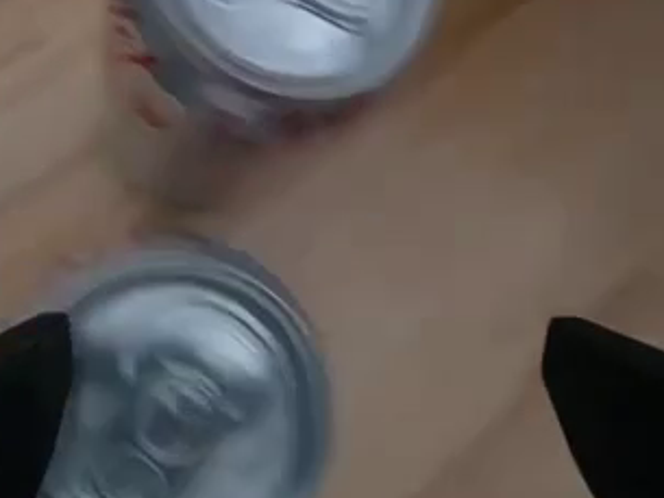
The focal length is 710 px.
Q: Say which is more distant from the camera: the surface at column 638, row 470 or the surface at column 183, row 425. Reply in plain English.
A: It would be the surface at column 183, row 425.
Q: how far is it the surface at column 260, row 416 to the surface at column 175, row 22
Reply in plain English.
A: Looks like 6.9cm.
Q: How far is the surface at column 419, row 70 from where the picture was taken? Reply in plain English.
A: The camera is 26.9cm from the surface at column 419, row 70.
Q: Check if the surface at column 260, row 416 is closer to camera than the surface at column 660, row 492. Write 1 for yes and 0 for no.
A: 0
Q: What's the distance from my viewpoint to the surface at column 175, row 22? Reply in plain English.
A: I'd estimate 12.0cm.
Q: Need depth of the surface at column 297, row 55 from the camera. Reply in plain English.
A: About 12.5cm.
Q: The surface at column 183, row 425 and the surface at column 419, row 70: distance? Reply in plain English.
A: Roughly 19.0cm.
